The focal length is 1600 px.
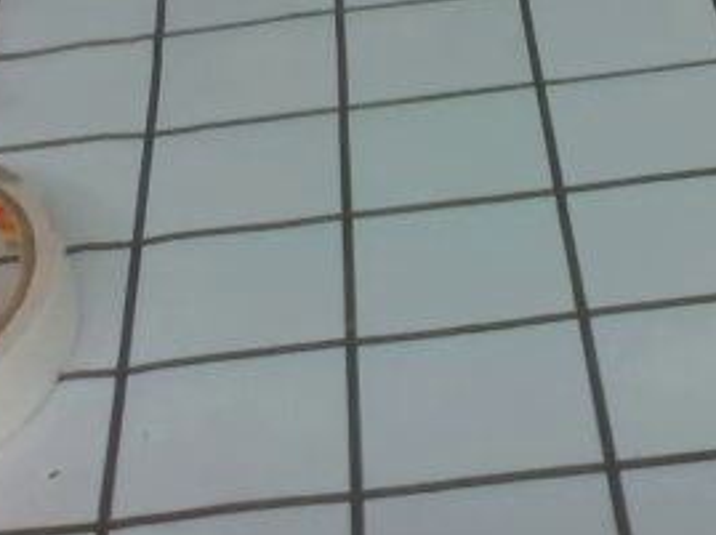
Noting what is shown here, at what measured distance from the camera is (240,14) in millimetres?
406

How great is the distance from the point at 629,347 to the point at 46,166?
0.468 feet

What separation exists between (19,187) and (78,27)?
0.079 meters

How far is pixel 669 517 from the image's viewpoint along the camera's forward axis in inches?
11.11

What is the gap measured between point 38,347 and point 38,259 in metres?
0.020

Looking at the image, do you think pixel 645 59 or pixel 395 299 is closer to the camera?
pixel 395 299

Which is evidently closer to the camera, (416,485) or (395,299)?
(416,485)

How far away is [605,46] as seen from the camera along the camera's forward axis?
0.380 m

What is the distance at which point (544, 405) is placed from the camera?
303mm

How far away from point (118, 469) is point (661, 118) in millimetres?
145

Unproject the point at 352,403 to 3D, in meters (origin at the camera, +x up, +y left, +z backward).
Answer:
(-0.026, 0.001, -0.309)

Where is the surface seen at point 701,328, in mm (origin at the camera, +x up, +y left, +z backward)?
(-12, -67, -313)

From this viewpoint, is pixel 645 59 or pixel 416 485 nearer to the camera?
pixel 416 485

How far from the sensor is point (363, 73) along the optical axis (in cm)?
38.3

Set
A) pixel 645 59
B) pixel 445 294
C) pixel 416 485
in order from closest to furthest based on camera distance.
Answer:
1. pixel 416 485
2. pixel 445 294
3. pixel 645 59

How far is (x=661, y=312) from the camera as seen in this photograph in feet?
1.041

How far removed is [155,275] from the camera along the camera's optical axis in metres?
0.341

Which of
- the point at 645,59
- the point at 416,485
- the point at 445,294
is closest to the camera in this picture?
the point at 416,485

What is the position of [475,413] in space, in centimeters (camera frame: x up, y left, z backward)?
(-2.8, -2.2, -30.4)

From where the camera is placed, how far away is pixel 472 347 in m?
0.316

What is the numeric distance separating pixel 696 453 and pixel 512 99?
11.0cm

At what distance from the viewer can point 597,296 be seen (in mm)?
322

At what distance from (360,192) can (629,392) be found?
81 mm
